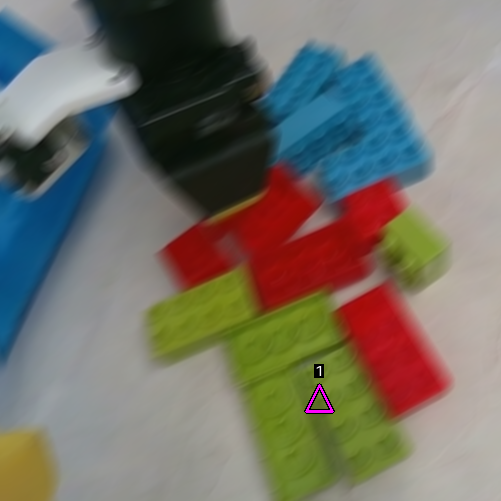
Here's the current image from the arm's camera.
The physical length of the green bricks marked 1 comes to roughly 6.3cm.
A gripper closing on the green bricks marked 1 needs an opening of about 3.1cm.
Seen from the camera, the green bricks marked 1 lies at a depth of 27.1cm.
